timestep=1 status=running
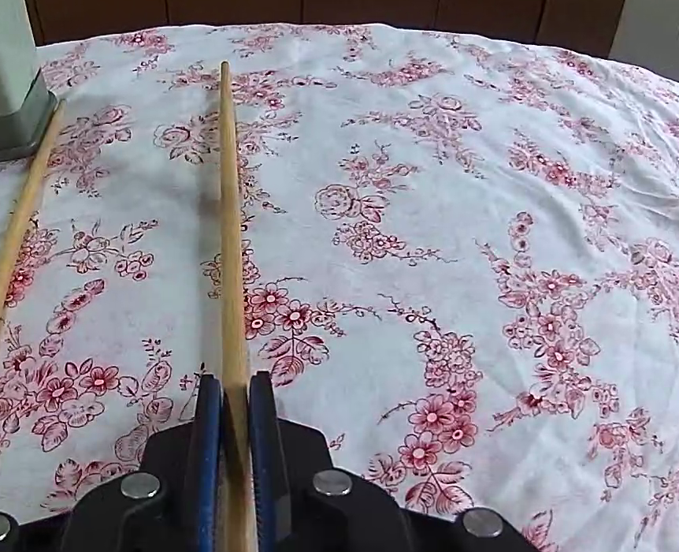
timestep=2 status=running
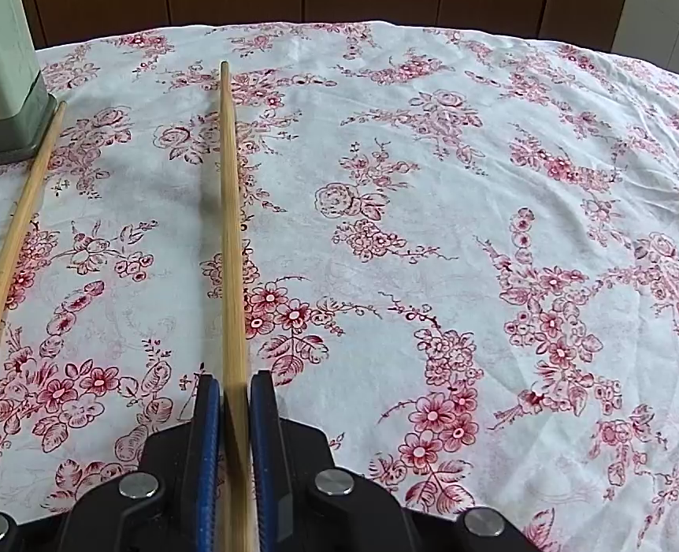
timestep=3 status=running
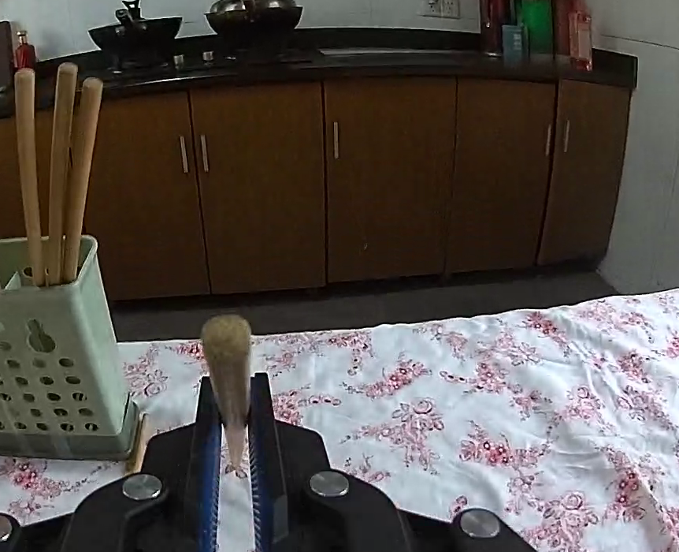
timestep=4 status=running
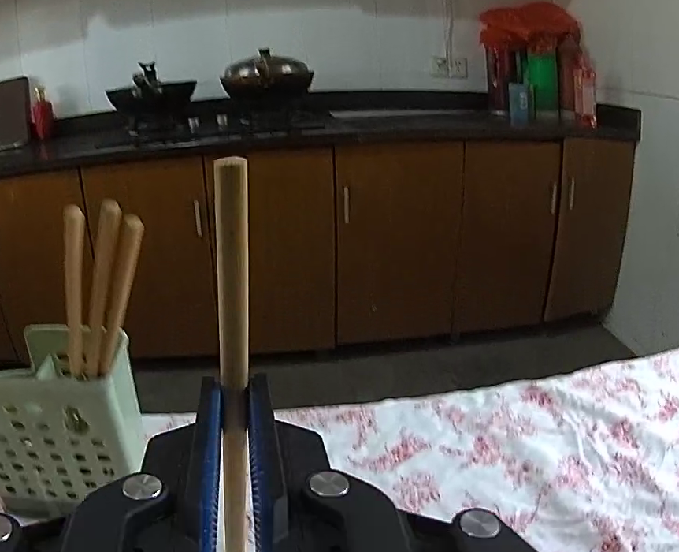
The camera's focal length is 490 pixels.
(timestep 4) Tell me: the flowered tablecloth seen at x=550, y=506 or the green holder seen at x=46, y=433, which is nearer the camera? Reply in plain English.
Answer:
Looking at the flowered tablecloth seen at x=550, y=506 and the green holder seen at x=46, y=433, what sits nearer the lens is the green holder.
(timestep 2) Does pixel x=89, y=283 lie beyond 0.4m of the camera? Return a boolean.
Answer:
false
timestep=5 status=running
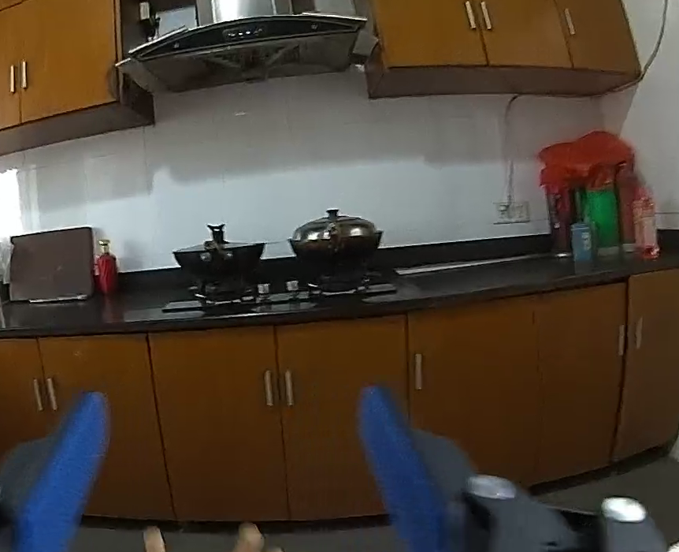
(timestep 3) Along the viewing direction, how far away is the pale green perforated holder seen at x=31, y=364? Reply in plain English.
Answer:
The pale green perforated holder seen at x=31, y=364 appears at a camera distance of 0.237m.
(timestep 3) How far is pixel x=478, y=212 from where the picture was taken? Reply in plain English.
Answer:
In camera coordinates, pixel x=478, y=212 has a depth of 1.576m.
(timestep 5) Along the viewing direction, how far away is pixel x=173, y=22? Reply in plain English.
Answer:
Pixel x=173, y=22 has a depth from the camera of 1.762m.
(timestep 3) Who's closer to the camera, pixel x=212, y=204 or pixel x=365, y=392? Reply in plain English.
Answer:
Of pixel x=365, y=392 and pixel x=212, y=204, the one nearer the lens is pixel x=365, y=392.
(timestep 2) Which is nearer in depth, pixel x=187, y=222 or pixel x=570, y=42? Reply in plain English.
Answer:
Between pixel x=187, y=222 and pixel x=570, y=42, the lens is nearest to pixel x=187, y=222.
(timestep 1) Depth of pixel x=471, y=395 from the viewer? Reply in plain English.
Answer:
The scene depth at pixel x=471, y=395 is 0.139m.
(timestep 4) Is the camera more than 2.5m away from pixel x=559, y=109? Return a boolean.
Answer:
false
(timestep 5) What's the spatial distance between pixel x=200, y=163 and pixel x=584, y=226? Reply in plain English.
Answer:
distance from pixel x=200, y=163 to pixel x=584, y=226 is roughly 1.535m
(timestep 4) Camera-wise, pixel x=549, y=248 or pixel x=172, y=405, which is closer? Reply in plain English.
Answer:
Measured from the camera, the closer of pixel x=549, y=248 and pixel x=172, y=405 is pixel x=172, y=405.
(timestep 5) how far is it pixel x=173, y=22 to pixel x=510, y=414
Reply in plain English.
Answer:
A straight line from pixel x=173, y=22 to pixel x=510, y=414 would be 1.952m long.
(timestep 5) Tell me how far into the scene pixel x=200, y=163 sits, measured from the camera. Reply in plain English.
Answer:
Pixel x=200, y=163 appears at a camera distance of 1.844m.
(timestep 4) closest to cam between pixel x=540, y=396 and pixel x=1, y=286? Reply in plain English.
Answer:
From the camera's viewpoint, the closer of pixel x=540, y=396 and pixel x=1, y=286 is pixel x=540, y=396.
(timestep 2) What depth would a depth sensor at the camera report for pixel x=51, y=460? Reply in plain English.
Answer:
By my estimate, pixel x=51, y=460 is 0.107m from the camera.
